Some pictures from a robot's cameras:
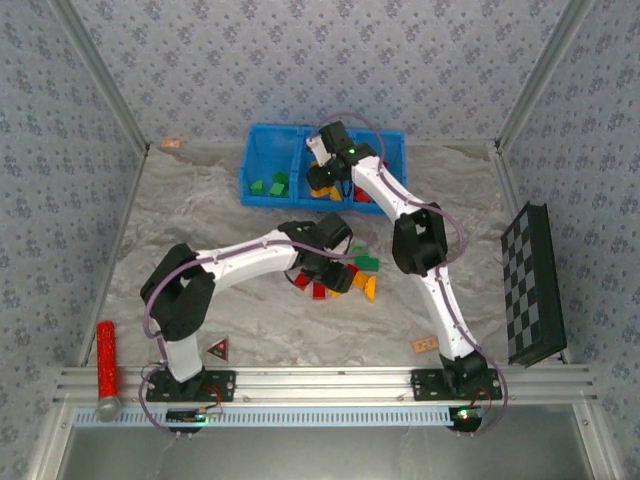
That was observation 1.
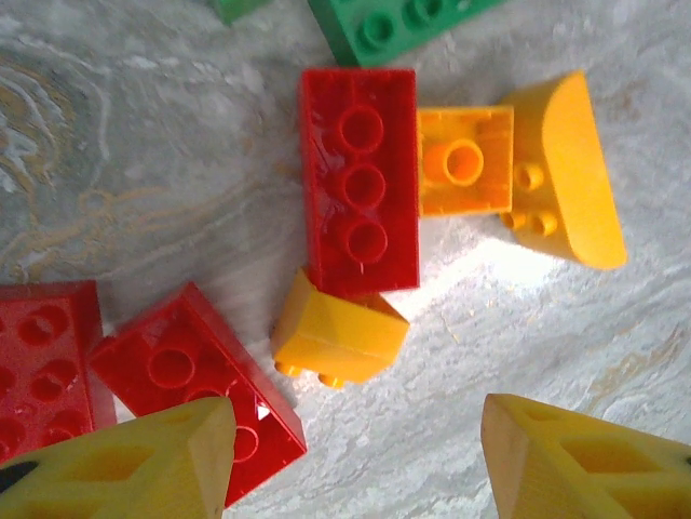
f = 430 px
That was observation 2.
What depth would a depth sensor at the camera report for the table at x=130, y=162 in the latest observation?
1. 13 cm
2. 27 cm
1
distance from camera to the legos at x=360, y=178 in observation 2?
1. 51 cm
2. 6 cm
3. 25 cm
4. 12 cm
4
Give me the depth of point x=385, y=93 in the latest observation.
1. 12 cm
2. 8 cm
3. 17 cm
1
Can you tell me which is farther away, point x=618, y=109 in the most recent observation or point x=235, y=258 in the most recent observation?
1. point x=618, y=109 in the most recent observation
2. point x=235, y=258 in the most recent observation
1
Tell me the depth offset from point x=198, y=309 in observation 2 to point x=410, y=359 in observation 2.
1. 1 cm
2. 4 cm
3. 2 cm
2
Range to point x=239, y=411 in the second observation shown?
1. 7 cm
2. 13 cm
2
